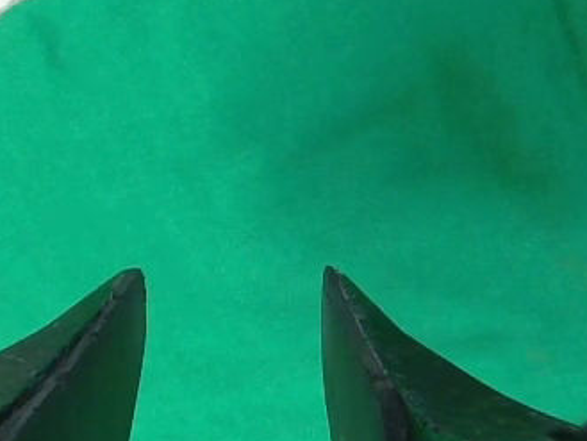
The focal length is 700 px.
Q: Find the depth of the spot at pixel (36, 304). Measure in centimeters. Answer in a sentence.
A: The z-distance from the camera to the spot at pixel (36, 304) is 20.6 centimeters.
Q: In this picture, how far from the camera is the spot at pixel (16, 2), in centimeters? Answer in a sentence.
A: The spot at pixel (16, 2) lies at roughly 17.3 centimeters from the camera.
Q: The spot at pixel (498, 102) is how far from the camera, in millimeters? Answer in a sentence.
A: The distance between the lens and the spot at pixel (498, 102) is 164 millimeters.
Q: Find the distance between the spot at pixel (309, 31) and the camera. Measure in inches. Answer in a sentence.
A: From the viewpoint of this photo, the spot at pixel (309, 31) is 6.5 inches away.
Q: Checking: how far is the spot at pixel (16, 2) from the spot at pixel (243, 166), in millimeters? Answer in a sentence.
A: The distance from the spot at pixel (16, 2) to the spot at pixel (243, 166) is 71 millimeters.
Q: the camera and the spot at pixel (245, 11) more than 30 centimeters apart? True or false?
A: False.
